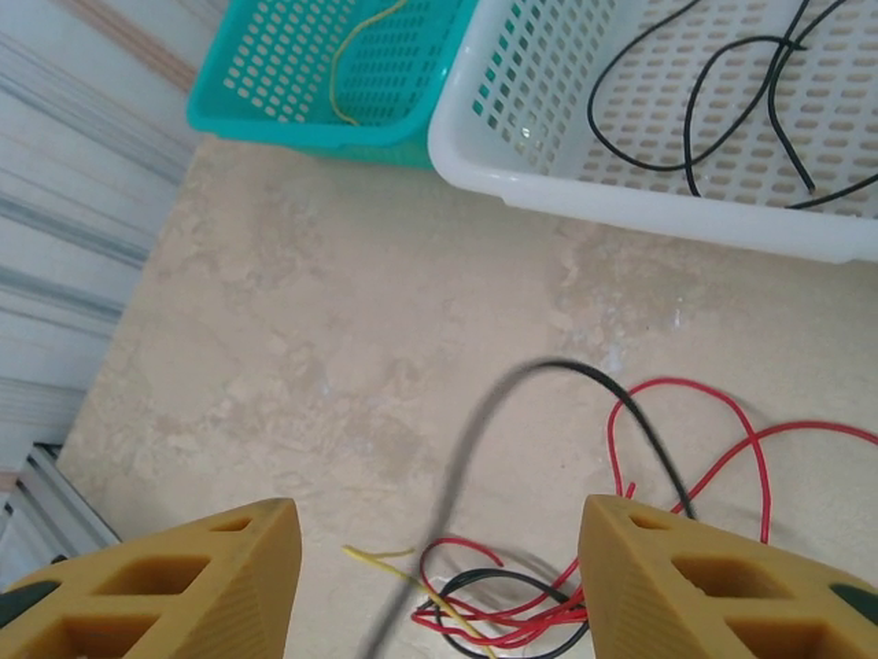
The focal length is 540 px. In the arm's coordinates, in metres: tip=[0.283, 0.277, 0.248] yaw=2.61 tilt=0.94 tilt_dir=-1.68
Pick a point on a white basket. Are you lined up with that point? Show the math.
White basket: at (513, 140)
Spot straight below the gripper: (659, 526)
Gap right in the picture ≈ -0.044 m
Gap up in the picture ≈ 0.219 m
Picture right, in the arm's axes = (cos(yaw), sin(yaw)) = (cos(2.61), sin(2.61)) = (-0.862, 0.507)
Picture up, in the arm's axes = (-sin(yaw), cos(yaw)) = (-0.507, -0.862)
Move = gap right × picture right + gap up × picture up = -0.044 × (-0.862, 0.507) + 0.219 × (-0.507, -0.862) = (-0.073, -0.211) m
Target = tip + move = (0.283, 0.277) + (-0.073, -0.211) = (0.210, 0.066) m
Length of the move = √((-0.073)² + (-0.211)²) = 0.223 m
Lined up (within 0.02 m)? 0.223 ≥ 0.02, so no
